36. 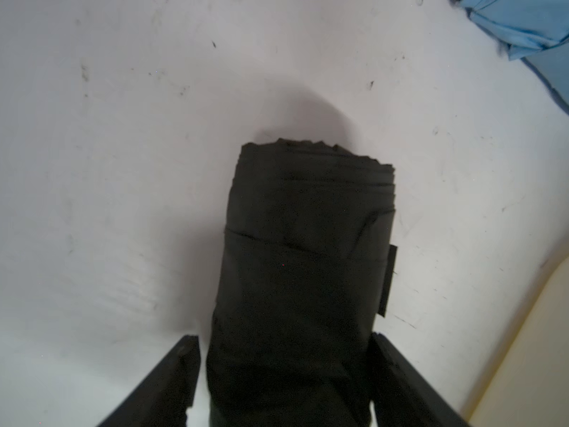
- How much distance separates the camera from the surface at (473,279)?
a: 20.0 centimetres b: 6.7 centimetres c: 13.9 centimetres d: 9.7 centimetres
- c
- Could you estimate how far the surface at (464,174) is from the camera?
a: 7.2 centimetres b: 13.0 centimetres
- b
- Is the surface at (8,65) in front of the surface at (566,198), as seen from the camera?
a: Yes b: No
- a
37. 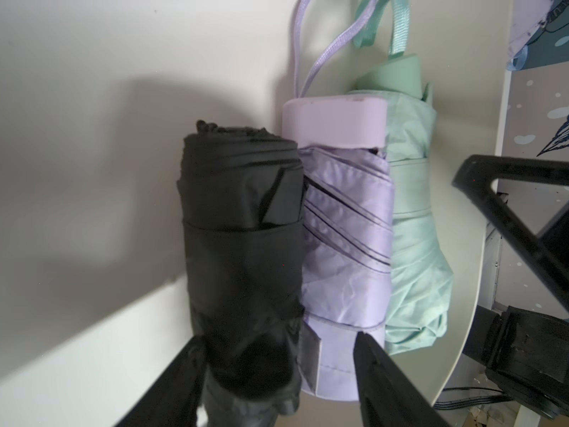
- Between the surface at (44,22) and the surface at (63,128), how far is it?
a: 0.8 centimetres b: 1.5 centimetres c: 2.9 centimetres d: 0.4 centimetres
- c
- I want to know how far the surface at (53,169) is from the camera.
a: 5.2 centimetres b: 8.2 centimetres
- b
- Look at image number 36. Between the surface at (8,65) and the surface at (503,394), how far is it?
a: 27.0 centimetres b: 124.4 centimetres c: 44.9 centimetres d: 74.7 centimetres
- a
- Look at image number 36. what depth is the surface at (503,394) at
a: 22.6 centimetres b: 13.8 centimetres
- b
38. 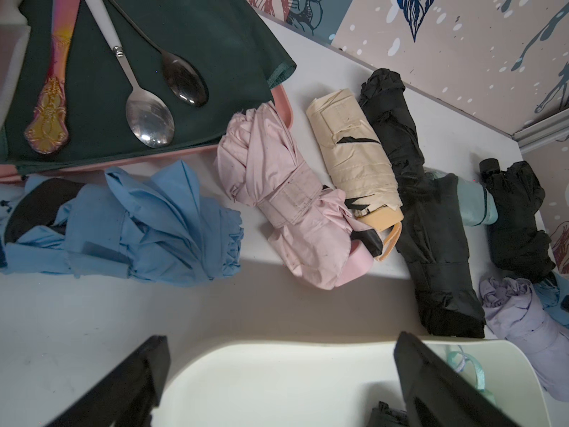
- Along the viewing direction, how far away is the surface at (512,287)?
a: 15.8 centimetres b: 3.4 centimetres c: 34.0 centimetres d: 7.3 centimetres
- c
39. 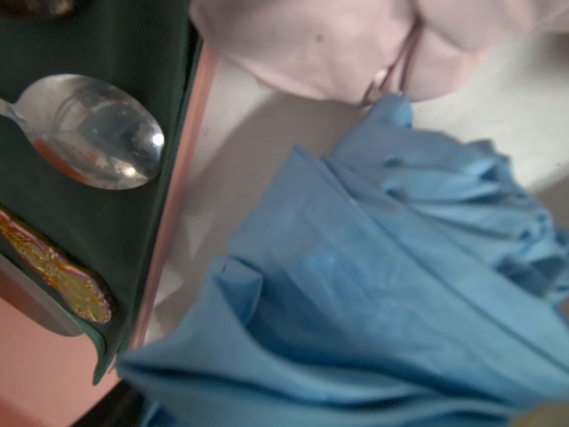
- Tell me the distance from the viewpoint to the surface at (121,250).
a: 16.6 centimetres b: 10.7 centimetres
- b
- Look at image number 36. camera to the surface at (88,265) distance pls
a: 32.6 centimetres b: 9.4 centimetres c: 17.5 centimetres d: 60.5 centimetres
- b
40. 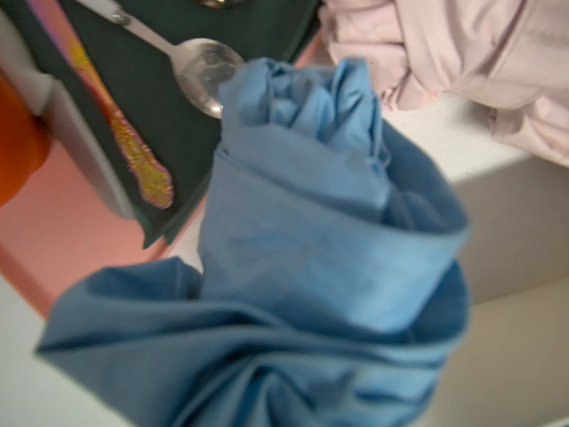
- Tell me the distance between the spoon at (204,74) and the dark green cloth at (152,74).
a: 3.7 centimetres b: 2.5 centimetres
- a
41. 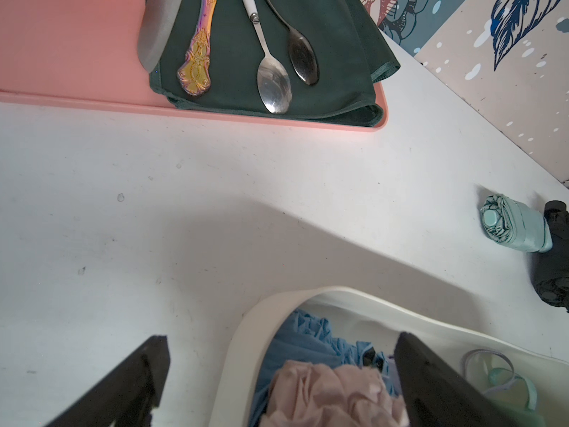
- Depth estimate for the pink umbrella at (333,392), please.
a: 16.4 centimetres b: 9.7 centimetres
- b
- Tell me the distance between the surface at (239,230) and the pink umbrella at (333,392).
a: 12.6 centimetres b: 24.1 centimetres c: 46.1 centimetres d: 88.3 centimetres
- a
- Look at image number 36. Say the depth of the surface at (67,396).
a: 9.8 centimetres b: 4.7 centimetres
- a
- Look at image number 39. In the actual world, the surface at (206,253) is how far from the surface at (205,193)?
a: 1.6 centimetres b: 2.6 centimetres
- b
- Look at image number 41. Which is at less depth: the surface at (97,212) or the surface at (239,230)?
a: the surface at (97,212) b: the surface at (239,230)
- a
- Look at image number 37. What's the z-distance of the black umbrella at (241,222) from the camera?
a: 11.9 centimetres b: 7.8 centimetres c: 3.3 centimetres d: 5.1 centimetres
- b
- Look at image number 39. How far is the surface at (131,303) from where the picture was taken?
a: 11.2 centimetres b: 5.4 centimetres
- a
